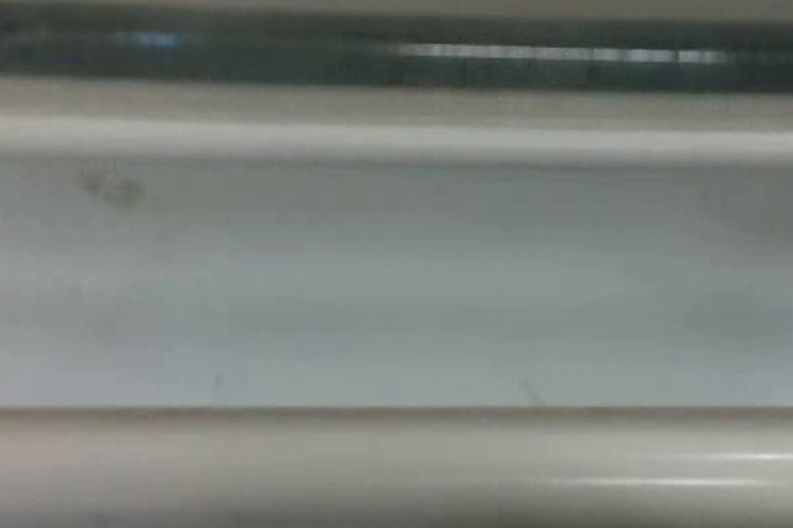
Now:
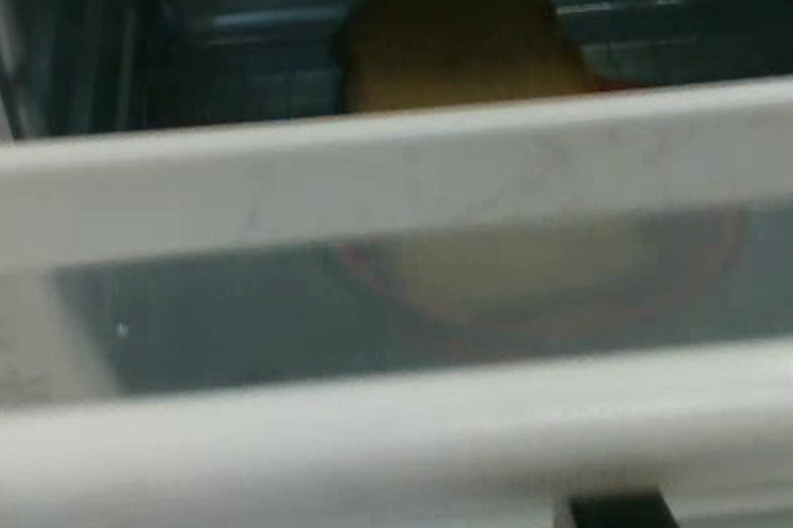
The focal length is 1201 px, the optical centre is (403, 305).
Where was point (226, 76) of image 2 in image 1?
out of view
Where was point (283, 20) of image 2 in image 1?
out of view
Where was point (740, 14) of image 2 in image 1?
out of view
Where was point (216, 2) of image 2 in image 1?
out of view
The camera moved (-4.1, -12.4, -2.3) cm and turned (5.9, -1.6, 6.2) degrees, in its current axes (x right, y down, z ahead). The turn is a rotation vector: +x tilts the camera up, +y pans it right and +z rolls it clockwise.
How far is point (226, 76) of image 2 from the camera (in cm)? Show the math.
Same point in image 1: out of view, so can't triangulate
Depth ≈ 63.0 cm
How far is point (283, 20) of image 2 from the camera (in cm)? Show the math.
Same point in image 1: out of view, so can't triangulate
Depth ≈ 64.6 cm
